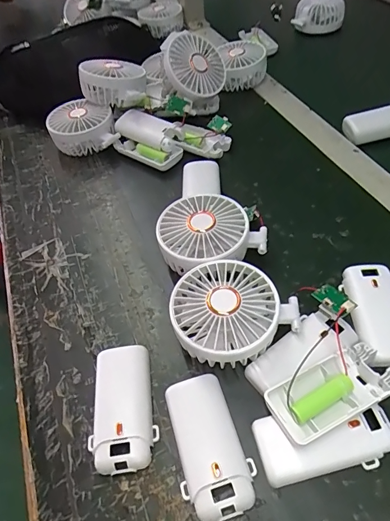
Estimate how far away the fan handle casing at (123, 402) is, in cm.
29.4
